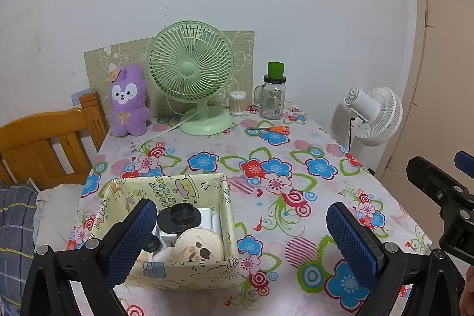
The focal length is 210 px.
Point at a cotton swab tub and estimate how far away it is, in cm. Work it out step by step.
Location: (238, 102)
Edge pixels: (238, 90), (238, 115)
Size in the image = 115 − 90 = 25 px
True size ≈ 8.8 cm
Distance = focal length × true size / size in the image = 210 × 8.8 / 25 = 73.9 cm
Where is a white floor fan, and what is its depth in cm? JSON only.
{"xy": [373, 115], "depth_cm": 75.2}
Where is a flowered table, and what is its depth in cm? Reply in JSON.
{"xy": [304, 149], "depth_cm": 54.0}
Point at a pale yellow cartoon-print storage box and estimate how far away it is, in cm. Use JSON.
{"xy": [204, 273], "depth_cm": 19.2}
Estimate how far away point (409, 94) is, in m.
0.946
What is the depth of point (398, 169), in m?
1.128
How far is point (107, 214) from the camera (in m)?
0.248
